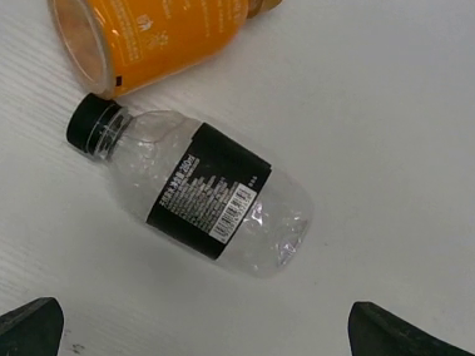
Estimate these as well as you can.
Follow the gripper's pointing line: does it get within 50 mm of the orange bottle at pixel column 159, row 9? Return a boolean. true
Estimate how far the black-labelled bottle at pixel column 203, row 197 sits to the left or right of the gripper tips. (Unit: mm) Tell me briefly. Approximately 4 mm left.
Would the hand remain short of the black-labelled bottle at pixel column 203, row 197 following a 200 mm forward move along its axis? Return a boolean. false
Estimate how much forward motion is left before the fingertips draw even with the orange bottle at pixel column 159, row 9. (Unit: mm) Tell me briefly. Around 134 mm forward.
